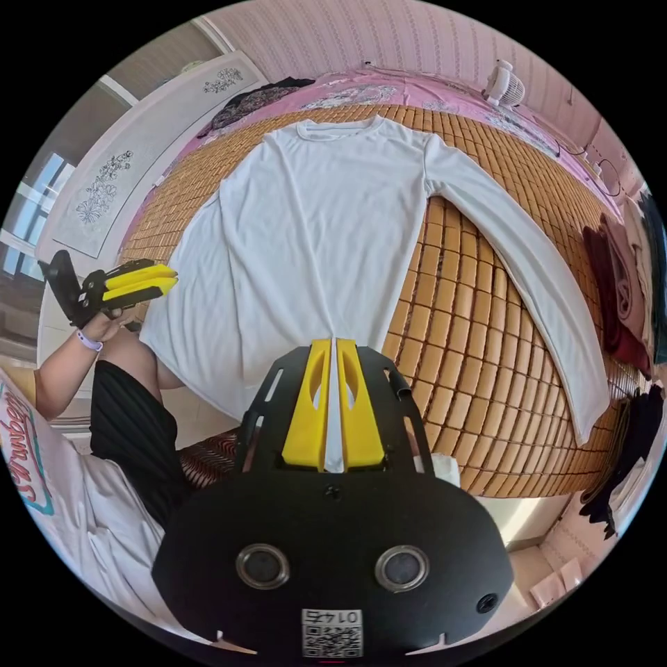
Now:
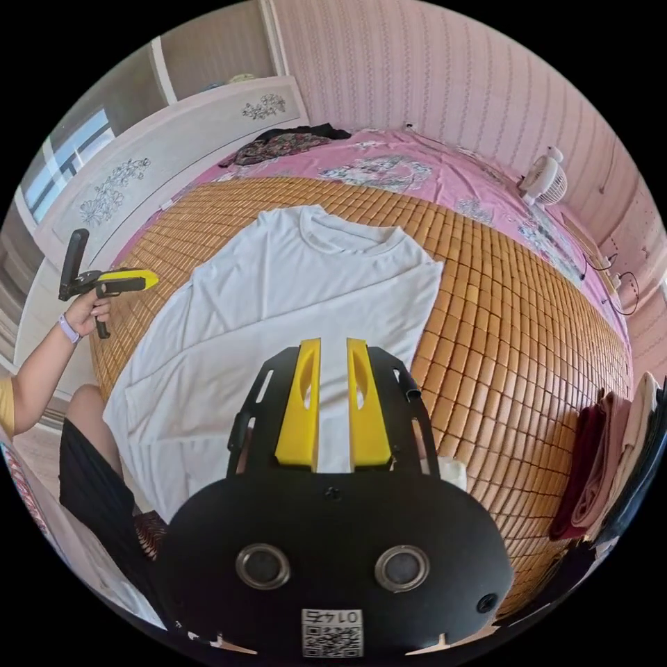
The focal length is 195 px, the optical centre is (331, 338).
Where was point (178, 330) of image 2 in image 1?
[212, 223]
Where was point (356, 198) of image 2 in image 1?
[338, 113]
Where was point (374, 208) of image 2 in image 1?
[355, 114]
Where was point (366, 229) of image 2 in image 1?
[353, 123]
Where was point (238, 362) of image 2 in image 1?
[276, 211]
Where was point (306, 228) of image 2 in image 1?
[304, 133]
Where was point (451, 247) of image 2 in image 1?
[425, 125]
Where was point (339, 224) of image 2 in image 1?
[331, 126]
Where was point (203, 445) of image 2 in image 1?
[253, 280]
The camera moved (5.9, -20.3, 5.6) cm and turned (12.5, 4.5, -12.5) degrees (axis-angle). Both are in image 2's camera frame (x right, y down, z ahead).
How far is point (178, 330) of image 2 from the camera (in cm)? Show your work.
Same point in image 1: (212, 223)
Lens distortion: too large to triangulate
Estimated depth ≈ 29.8 cm
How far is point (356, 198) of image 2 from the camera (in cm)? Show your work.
Same point in image 1: (338, 113)
Lens distortion: too large to triangulate
Estimated depth ≈ 41.4 cm
